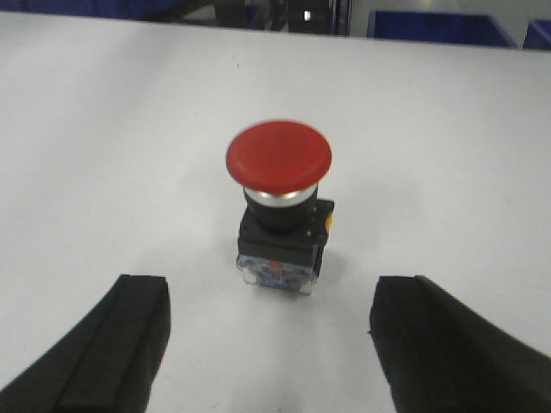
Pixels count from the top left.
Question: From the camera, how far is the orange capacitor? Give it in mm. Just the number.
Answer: can't see any orange capacitor

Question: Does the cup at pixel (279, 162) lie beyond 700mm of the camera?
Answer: cup not visible

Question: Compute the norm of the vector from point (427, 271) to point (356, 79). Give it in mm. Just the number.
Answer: 174

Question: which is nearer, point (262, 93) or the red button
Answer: red button

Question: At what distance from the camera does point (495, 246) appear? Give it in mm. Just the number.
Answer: 200

